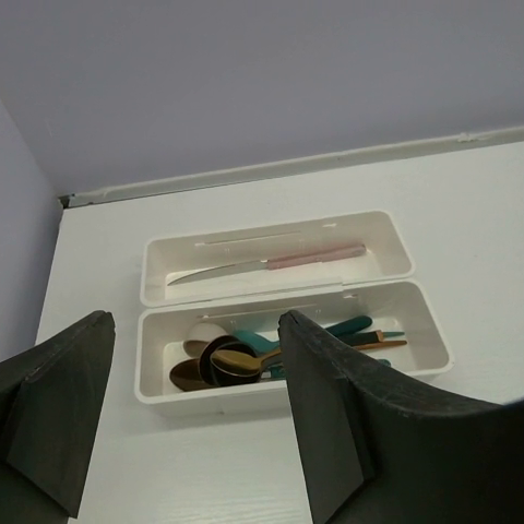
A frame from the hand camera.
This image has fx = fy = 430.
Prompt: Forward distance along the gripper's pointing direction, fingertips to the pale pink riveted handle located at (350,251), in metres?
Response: 0.250 m

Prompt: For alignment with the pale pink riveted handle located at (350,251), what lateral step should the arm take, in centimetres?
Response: right 17.1 cm

